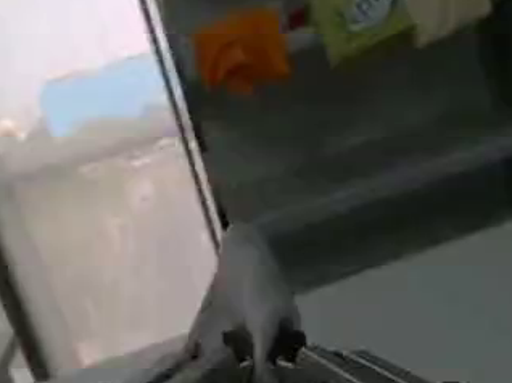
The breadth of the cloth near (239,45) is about 18.9 centimeters.
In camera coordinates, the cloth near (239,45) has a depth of 107.0 centimeters.
